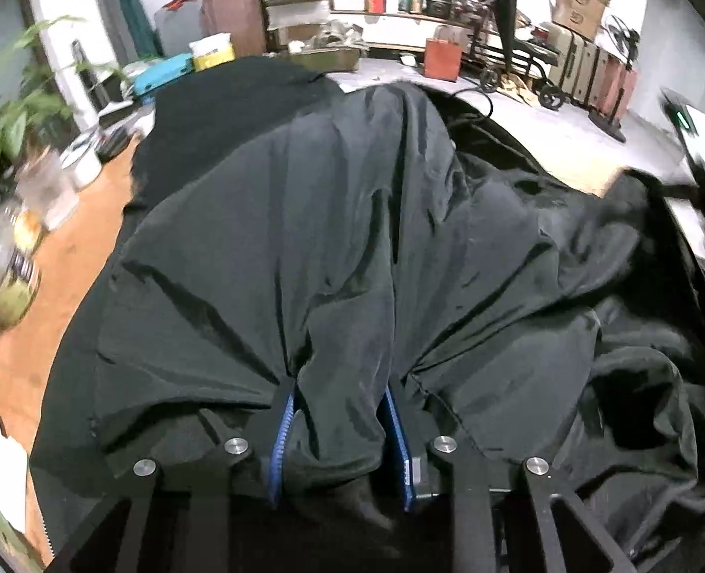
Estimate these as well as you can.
<question>depth of the surface at (271, 426)
A. 2.1 inches
B. 0.9 inches
C. 1.4 inches
D. 3.2 inches</question>
<answer>D</answer>
<question>Which is further into the scene, the surface at (208, 58) or the surface at (141, 432)?
A. the surface at (141, 432)
B. the surface at (208, 58)</question>
<answer>B</answer>
<question>What distance separates the surface at (208, 58) from the surface at (374, 74)?
A. 94.1 inches
B. 42.8 inches
C. 139.6 inches
D. 63.5 inches</question>
<answer>B</answer>
<question>Give the depth of the surface at (542, 160) relative to the camera.
A. 29.7 inches
B. 45.6 inches
C. 69.9 inches
D. 107.1 inches</question>
<answer>B</answer>
<question>the depth at the surface at (170, 411)?
A. 4.3 inches
B. 6.8 inches</question>
<answer>A</answer>
